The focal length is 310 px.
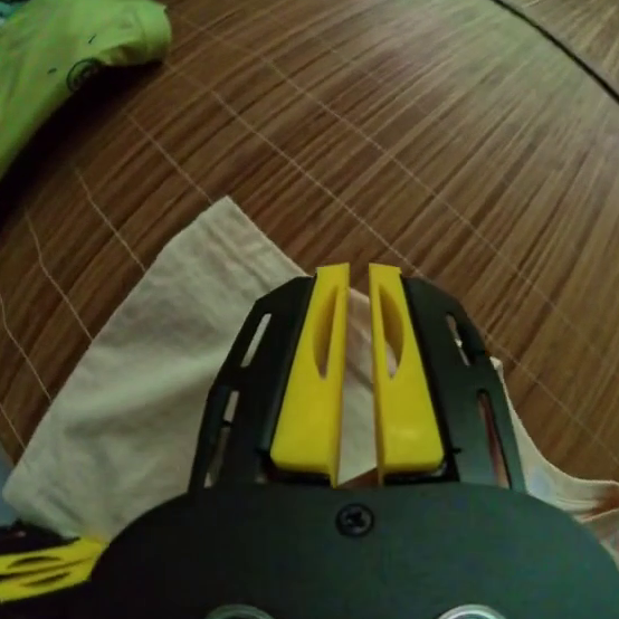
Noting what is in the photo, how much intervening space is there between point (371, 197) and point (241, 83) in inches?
6.16

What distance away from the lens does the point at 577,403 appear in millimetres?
178

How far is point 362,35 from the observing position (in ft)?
0.734

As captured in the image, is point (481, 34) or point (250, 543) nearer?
point (250, 543)

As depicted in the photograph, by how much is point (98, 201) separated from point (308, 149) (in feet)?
0.578

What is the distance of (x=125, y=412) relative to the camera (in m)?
0.191

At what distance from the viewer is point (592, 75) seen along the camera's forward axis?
0.205 m

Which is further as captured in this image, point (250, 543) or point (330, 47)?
point (330, 47)

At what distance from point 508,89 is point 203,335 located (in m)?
0.339

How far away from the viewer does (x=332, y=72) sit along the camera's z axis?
0.220 meters

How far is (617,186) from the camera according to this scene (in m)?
0.192

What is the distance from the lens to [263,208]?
0.210m

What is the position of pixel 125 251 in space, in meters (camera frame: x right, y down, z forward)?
(-0.138, -0.040, 0.212)

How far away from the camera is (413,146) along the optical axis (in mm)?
208

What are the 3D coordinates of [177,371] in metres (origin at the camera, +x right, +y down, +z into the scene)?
(-0.084, 0.039, 0.190)

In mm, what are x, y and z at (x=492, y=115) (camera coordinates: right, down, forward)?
(155, -170, 208)

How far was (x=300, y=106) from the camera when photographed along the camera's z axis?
21.8 centimetres

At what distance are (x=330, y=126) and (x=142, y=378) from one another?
0.223m

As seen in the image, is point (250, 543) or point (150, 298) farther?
point (150, 298)

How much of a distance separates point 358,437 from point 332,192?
0.538 feet

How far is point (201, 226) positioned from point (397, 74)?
8.23 inches
